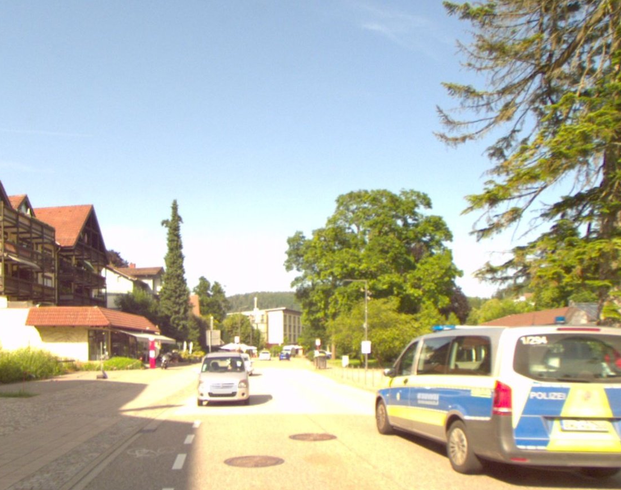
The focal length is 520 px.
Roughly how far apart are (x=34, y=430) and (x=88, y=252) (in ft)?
154

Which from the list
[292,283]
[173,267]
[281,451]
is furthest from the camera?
[292,283]

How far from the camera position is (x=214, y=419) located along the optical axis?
12.3 meters

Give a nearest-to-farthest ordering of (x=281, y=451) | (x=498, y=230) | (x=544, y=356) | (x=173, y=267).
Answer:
(x=544, y=356) < (x=281, y=451) < (x=498, y=230) < (x=173, y=267)

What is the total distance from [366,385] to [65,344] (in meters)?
24.1

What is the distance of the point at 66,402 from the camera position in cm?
1550

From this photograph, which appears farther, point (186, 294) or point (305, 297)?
point (305, 297)

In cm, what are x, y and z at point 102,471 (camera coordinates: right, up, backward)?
(-306, -327, -672)

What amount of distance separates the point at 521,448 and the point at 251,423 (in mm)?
7544

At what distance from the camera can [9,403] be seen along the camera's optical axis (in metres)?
14.7

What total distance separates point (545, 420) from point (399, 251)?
5576cm

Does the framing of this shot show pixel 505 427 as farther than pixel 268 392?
No

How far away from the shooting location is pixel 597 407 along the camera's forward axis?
519 cm

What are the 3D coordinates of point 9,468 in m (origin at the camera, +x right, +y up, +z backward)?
(-4.51, -3.25, -6.60)

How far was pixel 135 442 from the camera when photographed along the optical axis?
9.27 metres

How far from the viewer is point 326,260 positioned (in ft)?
203

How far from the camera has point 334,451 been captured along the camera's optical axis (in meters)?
8.34

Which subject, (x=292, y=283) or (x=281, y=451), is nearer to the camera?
(x=281, y=451)

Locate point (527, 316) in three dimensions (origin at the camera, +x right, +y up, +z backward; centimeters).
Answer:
(2052, -743, -5513)

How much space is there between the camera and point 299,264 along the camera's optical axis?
81383 millimetres

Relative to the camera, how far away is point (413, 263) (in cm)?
6120

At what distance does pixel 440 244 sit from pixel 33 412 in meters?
53.2

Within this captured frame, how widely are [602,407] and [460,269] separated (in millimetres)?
55200
